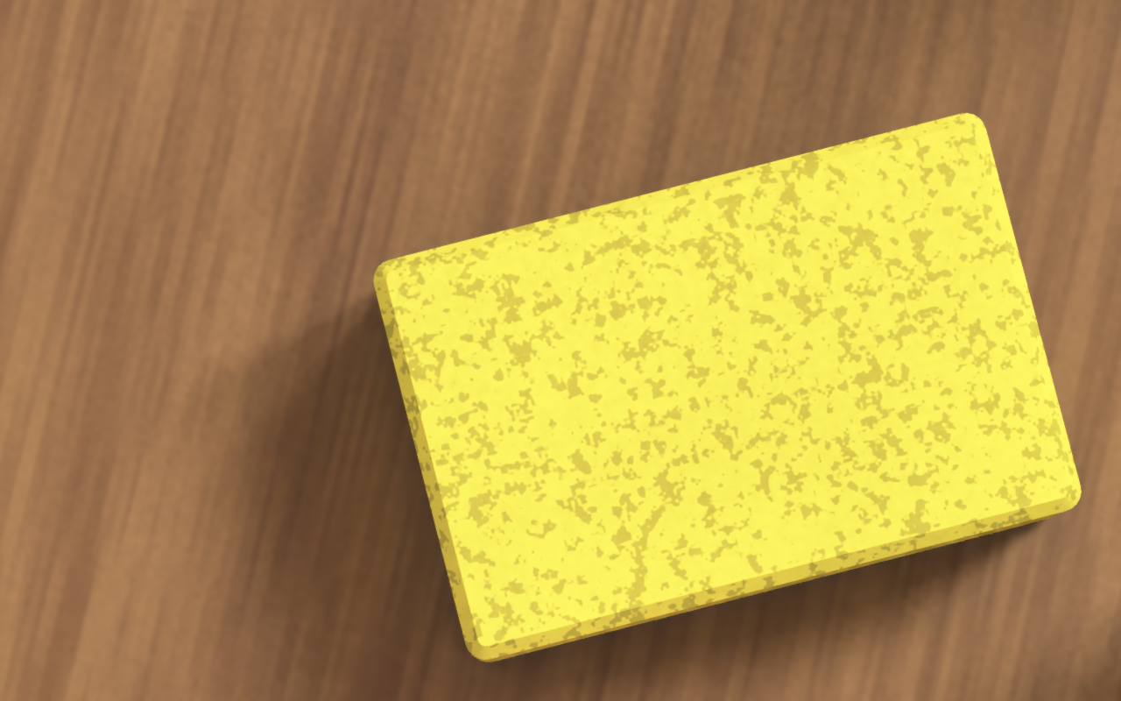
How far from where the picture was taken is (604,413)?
2.470 feet

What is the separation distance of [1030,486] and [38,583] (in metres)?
0.16

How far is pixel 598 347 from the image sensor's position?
29.67 inches

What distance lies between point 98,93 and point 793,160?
0.12 m

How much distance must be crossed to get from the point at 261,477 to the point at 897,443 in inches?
4.16

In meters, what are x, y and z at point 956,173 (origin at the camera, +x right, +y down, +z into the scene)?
(0.060, -0.027, 0.756)

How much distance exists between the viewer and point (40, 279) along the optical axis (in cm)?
79.3

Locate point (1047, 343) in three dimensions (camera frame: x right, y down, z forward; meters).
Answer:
(0.078, -0.001, 0.792)

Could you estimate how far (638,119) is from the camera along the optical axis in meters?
0.80

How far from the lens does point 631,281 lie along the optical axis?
754 millimetres

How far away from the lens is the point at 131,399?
792mm

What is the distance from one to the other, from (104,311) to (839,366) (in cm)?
12.2

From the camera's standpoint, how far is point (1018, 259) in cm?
75.6

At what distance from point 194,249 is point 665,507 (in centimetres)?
9.4

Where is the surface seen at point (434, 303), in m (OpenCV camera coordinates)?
(-0.019, -0.007, 0.754)

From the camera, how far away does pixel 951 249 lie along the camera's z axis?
75.5cm

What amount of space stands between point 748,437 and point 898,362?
0.084ft

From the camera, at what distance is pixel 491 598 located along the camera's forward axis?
75.1cm
